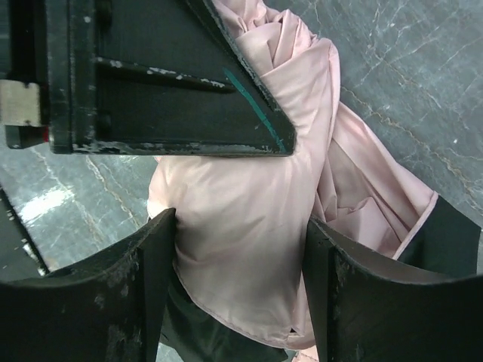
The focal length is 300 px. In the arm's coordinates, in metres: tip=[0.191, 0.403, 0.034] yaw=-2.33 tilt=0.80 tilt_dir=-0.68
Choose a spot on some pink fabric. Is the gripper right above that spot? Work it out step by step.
Pink fabric: at (245, 209)
Where the gripper would land: (236, 216)
Offset right in the image ~ 0.007 m
Offset up in the image ~ 0.009 m
Image right, in the arm's axes = (cos(yaw), sin(yaw)) = (cos(-2.33), sin(-2.33)) = (-0.688, -0.725)
Image up, in the arm's axes = (-sin(yaw), cos(yaw)) = (0.725, -0.688)
Move = offset right * image right + offset up * image up = 0.007 * (-0.688, -0.725) + 0.009 * (0.725, -0.688) = (0.002, -0.011) m
New position = tip + move = (0.191, 0.403) + (0.002, -0.011) = (0.193, 0.392) m
Length of the move = sqrt(0.002**2 + (-0.011)**2) = 0.011 m
Lined up (within 0.02 m)? 0.011 < 0.02, so yes
